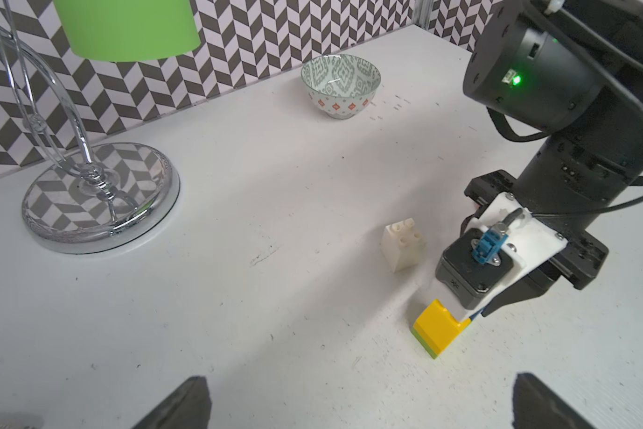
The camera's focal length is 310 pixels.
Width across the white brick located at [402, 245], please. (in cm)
4.3 cm

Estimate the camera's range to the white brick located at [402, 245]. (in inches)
11.8 in

